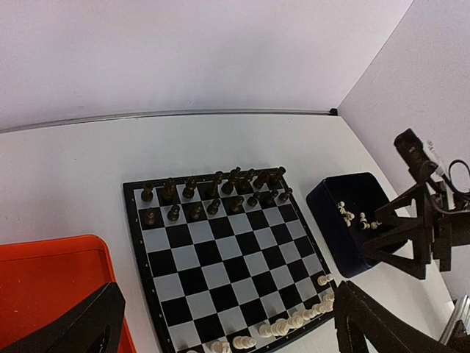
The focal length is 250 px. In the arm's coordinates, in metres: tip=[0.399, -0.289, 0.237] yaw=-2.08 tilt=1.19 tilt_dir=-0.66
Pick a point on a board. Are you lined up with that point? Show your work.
Board: at (221, 254)
Where the gripper would land if lowered vertically: (162, 331)
Gap right in the image ≈ 0.068 m
Gap up in the image ≈ 0.112 m
Image right, in the arm's axes = (cos(yaw), sin(yaw)) = (cos(-2.08), sin(-2.08)) = (-0.487, -0.873)
Image up, in the arm's axes = (-sin(yaw), cos(yaw)) = (0.873, -0.487)
Move = gap right · image right + gap up · image up = 0.068 · (-0.487, -0.873) + 0.112 · (0.873, -0.487) = (0.065, -0.114) m
New position = tip + move = (0.399, -0.289) + (0.065, -0.114) = (0.464, -0.403) m
Length of the move = √(0.065² + (-0.114)²) = 0.131 m
Lined up (within 0.02 m)? 0.131 ≥ 0.02, so no
